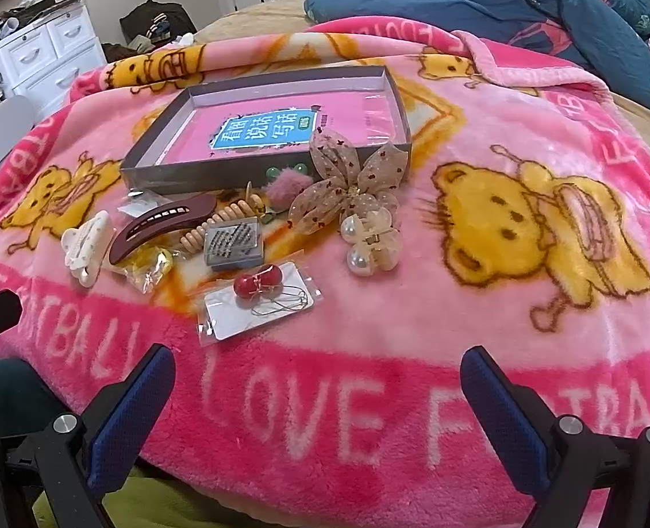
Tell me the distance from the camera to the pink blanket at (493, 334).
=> Its depth is about 21 centimetres.
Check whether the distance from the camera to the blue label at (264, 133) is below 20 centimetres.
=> no
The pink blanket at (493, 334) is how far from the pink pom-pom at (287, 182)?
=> approx 20 centimetres
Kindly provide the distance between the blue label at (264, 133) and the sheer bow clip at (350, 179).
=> Looks like 17 centimetres.
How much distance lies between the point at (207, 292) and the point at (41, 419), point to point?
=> approx 19 centimetres
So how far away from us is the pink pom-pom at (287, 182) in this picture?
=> Roughly 29 centimetres.
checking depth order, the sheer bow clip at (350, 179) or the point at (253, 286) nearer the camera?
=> It's the point at (253, 286).
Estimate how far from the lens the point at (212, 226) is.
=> The camera is 27 centimetres from the point at (212, 226).
